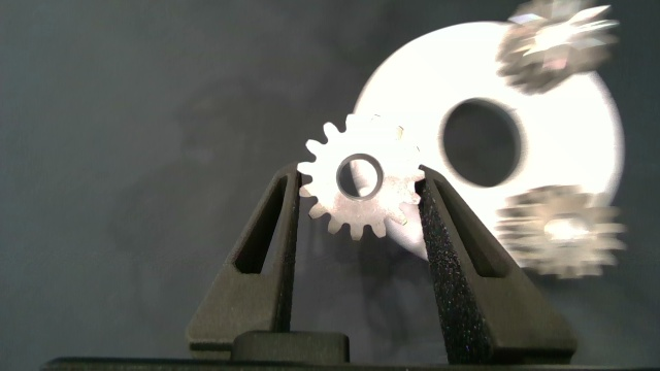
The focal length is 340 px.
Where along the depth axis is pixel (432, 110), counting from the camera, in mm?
Approximately 187 millimeters
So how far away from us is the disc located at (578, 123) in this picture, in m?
Approximately 0.18 meters
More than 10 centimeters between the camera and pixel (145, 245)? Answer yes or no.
Yes
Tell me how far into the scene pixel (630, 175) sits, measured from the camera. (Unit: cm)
Approximately 18 centimeters
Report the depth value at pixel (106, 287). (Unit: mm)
Approximately 194 millimeters
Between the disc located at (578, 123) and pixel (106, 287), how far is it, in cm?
Approximately 28 centimeters
